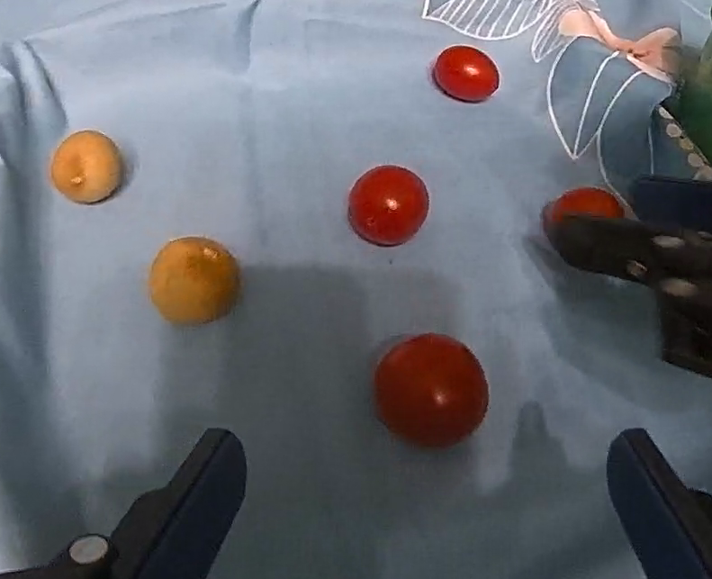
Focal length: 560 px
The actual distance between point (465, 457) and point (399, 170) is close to 97 mm.
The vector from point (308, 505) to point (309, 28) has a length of 196 mm.
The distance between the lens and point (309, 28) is 229 mm.
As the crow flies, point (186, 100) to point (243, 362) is 122 mm.
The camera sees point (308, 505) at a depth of 141 mm.
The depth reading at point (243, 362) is 161 mm.
